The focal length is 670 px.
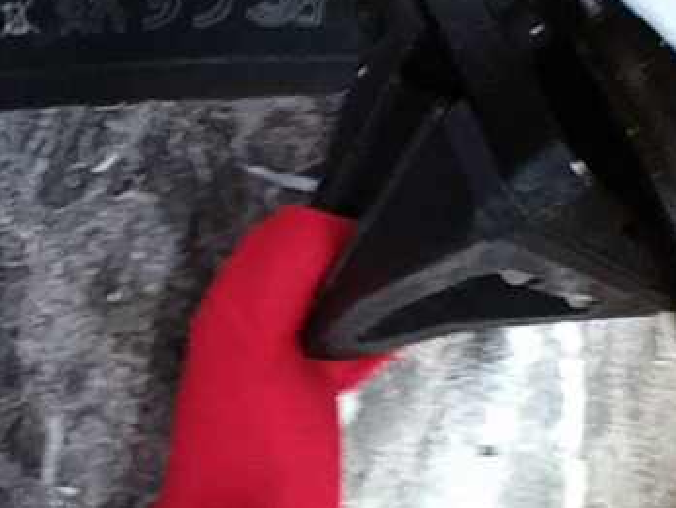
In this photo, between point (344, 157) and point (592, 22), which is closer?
point (592, 22)

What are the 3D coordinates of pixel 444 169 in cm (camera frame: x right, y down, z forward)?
(1.5, -1.2, 9.2)

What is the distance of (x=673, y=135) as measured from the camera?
0.07m

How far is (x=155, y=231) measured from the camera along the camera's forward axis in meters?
0.16

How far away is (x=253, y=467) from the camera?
0.427 ft

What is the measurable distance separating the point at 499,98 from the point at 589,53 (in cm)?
1.4

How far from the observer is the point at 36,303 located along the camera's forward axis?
0.515 feet

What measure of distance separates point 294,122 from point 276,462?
0.288 ft

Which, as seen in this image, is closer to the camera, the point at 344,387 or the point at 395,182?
the point at 395,182

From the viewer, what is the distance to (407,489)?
0.534 ft

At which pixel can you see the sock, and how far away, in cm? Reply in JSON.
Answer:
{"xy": [262, 423], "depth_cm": 13.2}

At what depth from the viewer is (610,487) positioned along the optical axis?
17.0cm

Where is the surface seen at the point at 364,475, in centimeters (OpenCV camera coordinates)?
(0.8, 5.5, 16.2)

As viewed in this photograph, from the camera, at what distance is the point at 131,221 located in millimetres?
164

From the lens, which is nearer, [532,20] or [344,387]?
[532,20]

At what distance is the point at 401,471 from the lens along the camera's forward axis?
163 mm

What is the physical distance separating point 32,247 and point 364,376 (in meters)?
0.09
